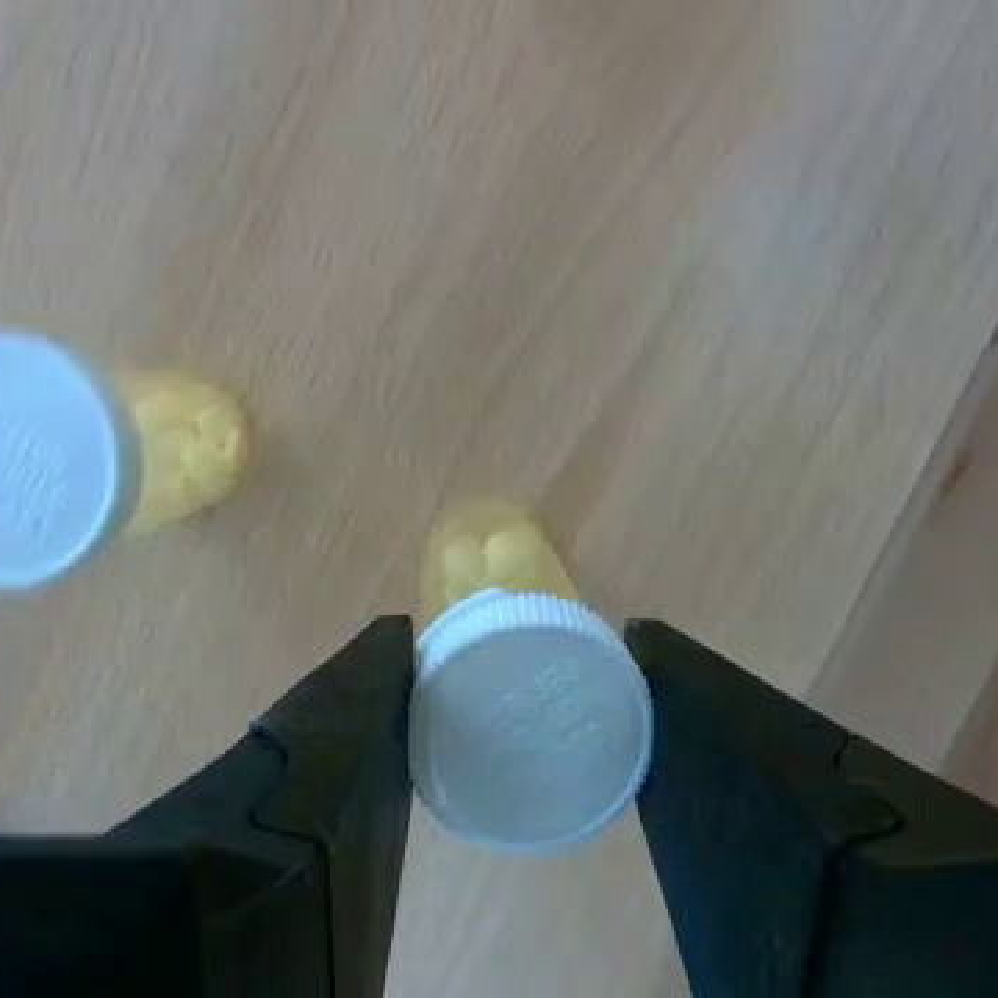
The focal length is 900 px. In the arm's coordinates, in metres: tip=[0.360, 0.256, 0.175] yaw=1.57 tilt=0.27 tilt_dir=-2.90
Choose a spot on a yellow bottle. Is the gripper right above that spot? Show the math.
Yellow bottle: pixel (517, 708)
Going straight down, the gripper lands at: (535, 663)
Error right in the image ≈ -0.002 m
Error up in the image ≈ 0.001 m
Image right, in the arm's axes = (cos(yaw), sin(yaw)) = (cos(1.57), sin(1.57)) = (0.001, 1.000)
Image up, in the arm's axes = (-sin(yaw), cos(yaw)) = (-1.000, 0.001)
Move = error right · image right + error up · image up = -0.002 · (0.001, 1.000) + 0.001 · (-1.000, 0.001) = (-0.001, -0.002) m
Goal = tip + move = (0.360, 0.256) + (-0.001, -0.002) = (0.359, 0.254) m
Length of the move = √((-0.001)² + (-0.002)²) = 0.002 m
Lined up (within 0.02 m)? 0.002 < 0.02, so yes
